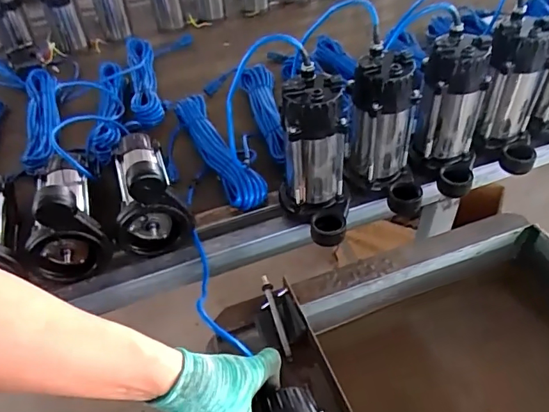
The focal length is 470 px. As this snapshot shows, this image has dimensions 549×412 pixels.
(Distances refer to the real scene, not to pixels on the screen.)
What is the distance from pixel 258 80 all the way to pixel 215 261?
495mm

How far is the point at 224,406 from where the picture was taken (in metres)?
0.438

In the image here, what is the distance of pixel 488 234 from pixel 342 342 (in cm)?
29.7

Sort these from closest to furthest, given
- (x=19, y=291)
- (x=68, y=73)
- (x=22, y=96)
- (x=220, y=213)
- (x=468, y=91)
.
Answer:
1. (x=19, y=291)
2. (x=468, y=91)
3. (x=220, y=213)
4. (x=22, y=96)
5. (x=68, y=73)

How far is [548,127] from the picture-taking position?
0.908 m

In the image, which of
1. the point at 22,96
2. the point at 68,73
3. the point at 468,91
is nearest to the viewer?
the point at 468,91

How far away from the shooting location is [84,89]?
3.488 feet

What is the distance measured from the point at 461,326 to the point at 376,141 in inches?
13.56

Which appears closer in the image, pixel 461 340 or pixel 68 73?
pixel 461 340

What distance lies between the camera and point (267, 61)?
127.6 centimetres

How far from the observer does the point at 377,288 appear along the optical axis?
29.23 inches

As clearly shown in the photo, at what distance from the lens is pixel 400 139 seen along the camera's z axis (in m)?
0.803

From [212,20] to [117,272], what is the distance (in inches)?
36.25

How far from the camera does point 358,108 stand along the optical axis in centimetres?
74.3

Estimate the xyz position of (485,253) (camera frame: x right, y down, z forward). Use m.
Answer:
(0.356, 0.080, 0.793)

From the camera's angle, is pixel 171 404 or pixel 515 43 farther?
pixel 515 43

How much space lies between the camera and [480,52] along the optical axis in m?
0.730

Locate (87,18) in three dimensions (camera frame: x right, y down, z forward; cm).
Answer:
(-63.1, -63.1, 158.5)

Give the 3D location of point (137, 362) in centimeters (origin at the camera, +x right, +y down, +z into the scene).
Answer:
(-12.2, 13.9, 41.8)

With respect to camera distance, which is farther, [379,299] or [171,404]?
[379,299]

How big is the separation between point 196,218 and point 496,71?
1.889 feet

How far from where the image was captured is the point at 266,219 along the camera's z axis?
2.757 feet

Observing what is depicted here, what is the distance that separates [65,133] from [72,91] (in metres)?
0.188
